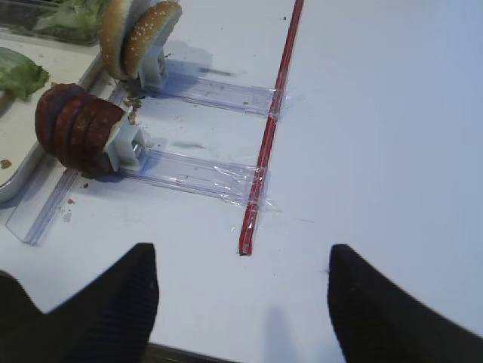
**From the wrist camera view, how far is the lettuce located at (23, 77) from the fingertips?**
~0.363 meters.

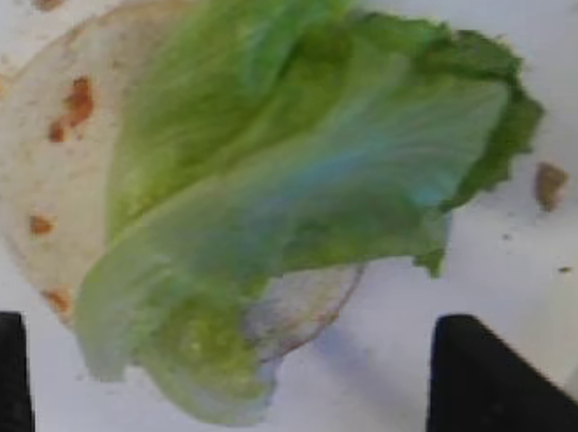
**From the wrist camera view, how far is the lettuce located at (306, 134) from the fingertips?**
~0.058 meters.

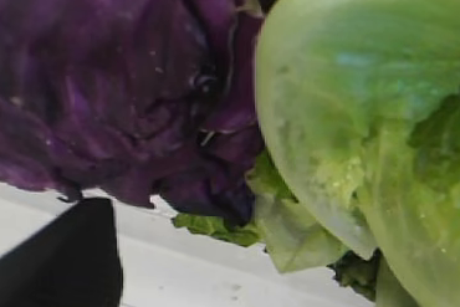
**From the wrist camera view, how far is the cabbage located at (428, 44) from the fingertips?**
~0.046 meters.

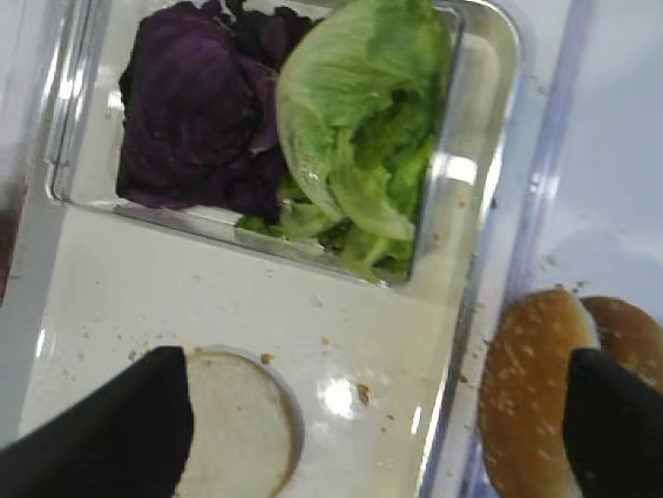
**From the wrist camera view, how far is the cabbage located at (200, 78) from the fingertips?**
~0.218 meters.

